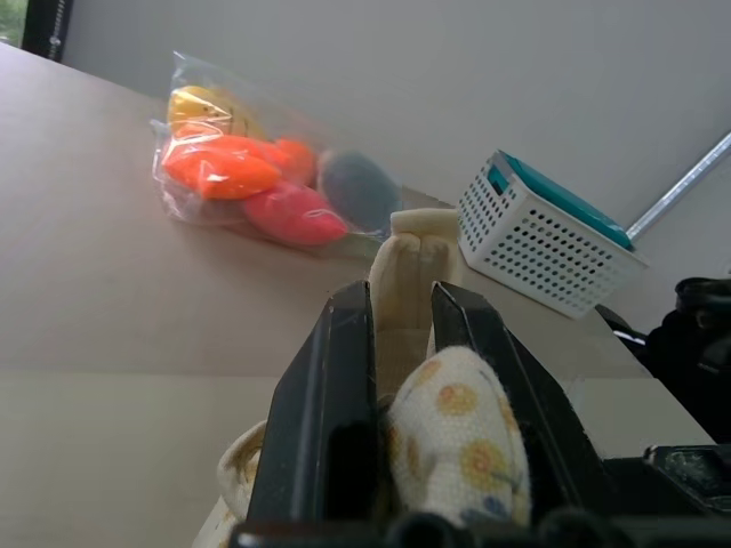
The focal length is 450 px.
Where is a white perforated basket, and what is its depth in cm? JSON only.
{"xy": [548, 246], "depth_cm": 54.3}
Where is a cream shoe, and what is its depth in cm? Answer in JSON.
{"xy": [457, 440], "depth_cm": 5.7}
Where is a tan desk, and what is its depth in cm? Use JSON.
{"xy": [103, 285], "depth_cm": 25.8}
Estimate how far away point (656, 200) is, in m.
1.081
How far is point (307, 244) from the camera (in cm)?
37.1
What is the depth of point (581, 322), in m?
0.656
